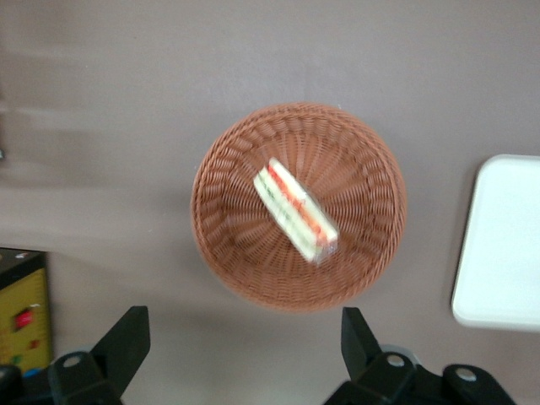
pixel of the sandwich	294,210
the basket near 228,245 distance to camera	49.1cm.
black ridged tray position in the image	No black ridged tray in view.
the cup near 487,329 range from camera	Not in this picture.
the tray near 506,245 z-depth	49.7cm.
